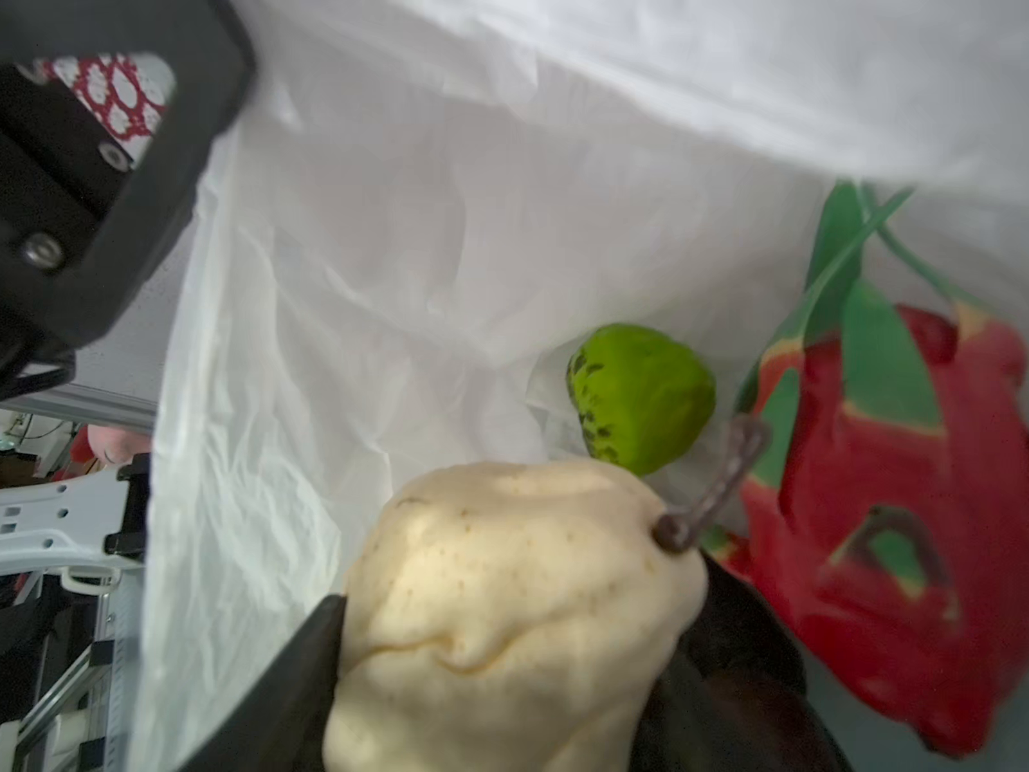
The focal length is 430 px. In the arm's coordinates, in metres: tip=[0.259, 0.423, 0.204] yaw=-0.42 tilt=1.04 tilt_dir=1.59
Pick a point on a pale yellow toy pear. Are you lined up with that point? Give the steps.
Pale yellow toy pear: at (503, 534)
Spot straight below the gripper: (476, 621)
Error right in the image ≈ 0.022 m
Error up in the image ≈ 0.014 m
Image right, in the arm's axes = (cos(yaw), sin(yaw)) = (cos(-0.42), sin(-0.42)) = (0.913, -0.408)
Image up, in the arm's axes = (-sin(yaw), cos(yaw)) = (0.408, 0.913)
Move = error right × image right + error up × image up = 0.022 × (0.913, -0.408) + 0.014 × (0.408, 0.913) = (0.026, 0.004) m
Goal = tip + move = (0.259, 0.423) + (0.026, 0.004) = (0.285, 0.427) m
Length of the move = √(0.026² + 0.004²) = 0.026 m
Lined up (within 0.02 m)? 0.026 ≥ 0.02, so no
